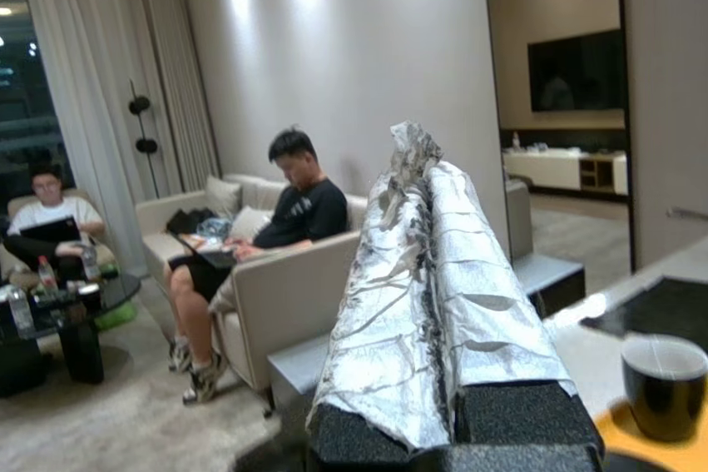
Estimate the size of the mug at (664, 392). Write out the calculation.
Real size: about 12.3 cm
Edges: (664, 335), (664, 442)
Size in the image = 442 - 335 = 107 px
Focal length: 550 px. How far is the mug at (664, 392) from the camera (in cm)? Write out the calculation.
Depth = focal length * real size / size in the image = 550 * 12.3 / 107 = 63.2 cm
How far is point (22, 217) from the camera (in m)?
3.68
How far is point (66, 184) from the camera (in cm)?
422.0
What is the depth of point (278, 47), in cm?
330.9
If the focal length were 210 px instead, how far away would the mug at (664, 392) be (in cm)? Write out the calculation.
Depth = focal length * real size / size in the image = 210 * 12.3 / 107 = 24.1 cm
